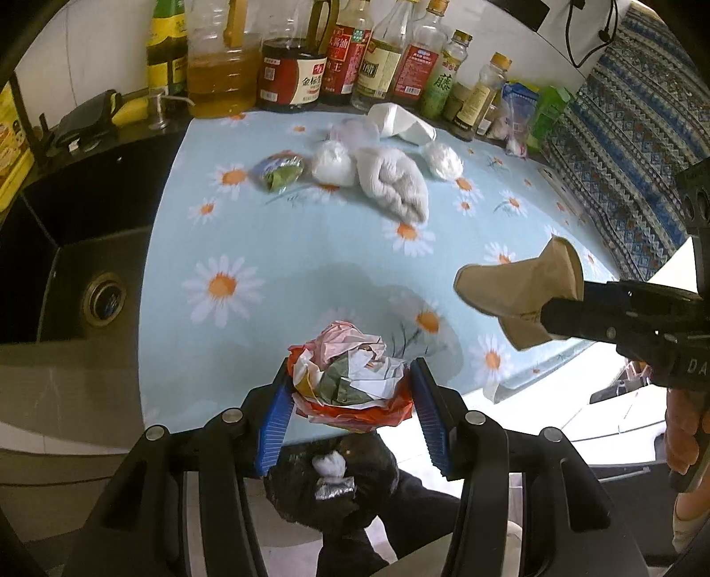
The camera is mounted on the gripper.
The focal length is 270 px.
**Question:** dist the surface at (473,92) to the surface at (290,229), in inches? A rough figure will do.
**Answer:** Estimated: 17in.

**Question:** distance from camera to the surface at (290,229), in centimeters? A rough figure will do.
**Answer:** It's about 24cm away.

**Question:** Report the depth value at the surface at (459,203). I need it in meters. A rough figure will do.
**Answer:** I'd estimate 0.33m.

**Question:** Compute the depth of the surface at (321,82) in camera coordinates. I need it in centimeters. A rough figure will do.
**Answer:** I'd say 34cm.

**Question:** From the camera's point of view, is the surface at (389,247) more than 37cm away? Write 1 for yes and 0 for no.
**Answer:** 0

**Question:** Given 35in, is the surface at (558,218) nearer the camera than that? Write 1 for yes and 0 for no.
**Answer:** 1

